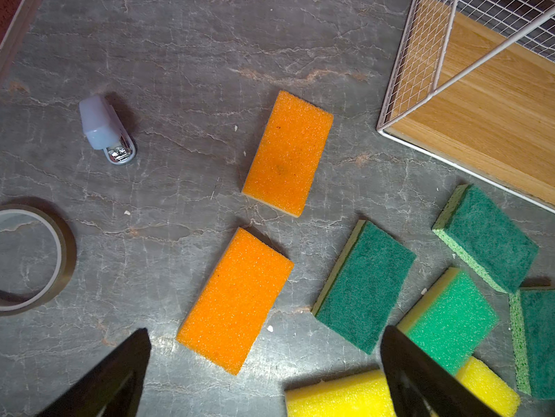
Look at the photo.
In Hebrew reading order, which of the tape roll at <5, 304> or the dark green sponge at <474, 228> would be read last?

the tape roll

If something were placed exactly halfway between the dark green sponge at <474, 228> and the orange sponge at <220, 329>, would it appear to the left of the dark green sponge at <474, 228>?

yes

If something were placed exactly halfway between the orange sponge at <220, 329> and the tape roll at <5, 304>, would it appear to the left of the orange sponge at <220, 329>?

yes

